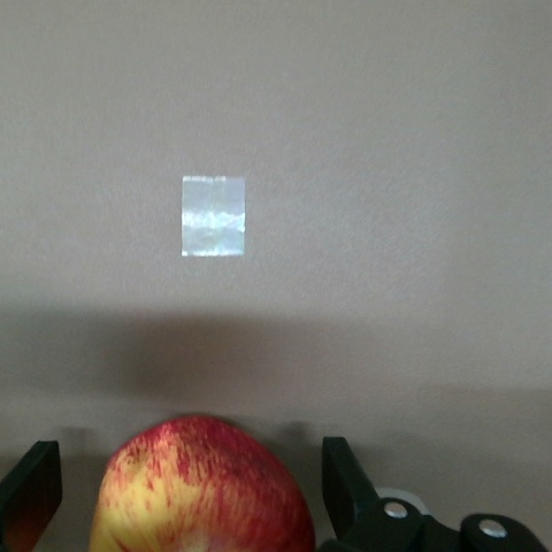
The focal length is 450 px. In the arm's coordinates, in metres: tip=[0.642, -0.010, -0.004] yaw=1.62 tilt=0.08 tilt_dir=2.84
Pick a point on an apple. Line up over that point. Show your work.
Apple: pixel (201, 488)
Spot straight below the gripper: (194, 449)
Offset right in the image ≈ 0.004 m
Offset up in the image ≈ 0.008 m (measured in the arm's xy plane; from this camera angle, the point appears below the landing spot)
Image right, in the arm's axes = (cos(yaw), sin(yaw)) = (cos(1.62), sin(1.62)) = (-0.049, 0.999)
Image up, in the arm's axes = (-sin(yaw), cos(yaw)) = (-0.999, -0.049)
Move = offset right × image right + offset up × image up = 0.004 × (-0.049, 0.999) + 0.008 × (-0.999, -0.049) = (-0.008, 0.004) m
Target = tip + move = (0.642, -0.010) + (-0.008, 0.004) = (0.634, -0.006) m
Distance to move = √((-0.008)² + 0.004²) = 0.009 m
Already lined up (within 0.02 m)? 0.009 < 0.02, so yes
